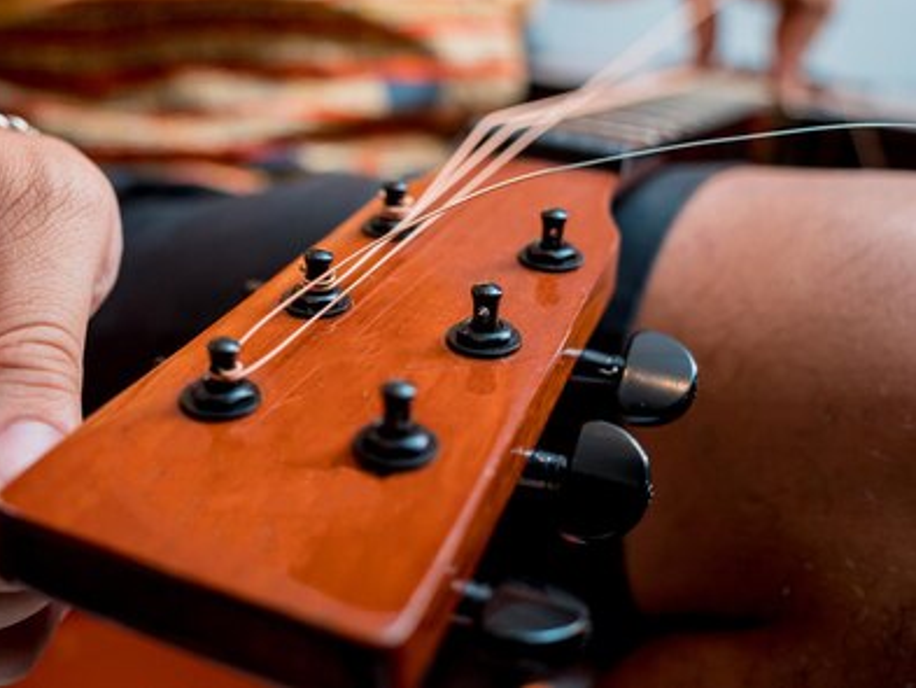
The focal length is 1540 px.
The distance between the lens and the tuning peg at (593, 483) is 29.7 centimeters.
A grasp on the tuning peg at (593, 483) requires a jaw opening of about 2.2 centimeters.
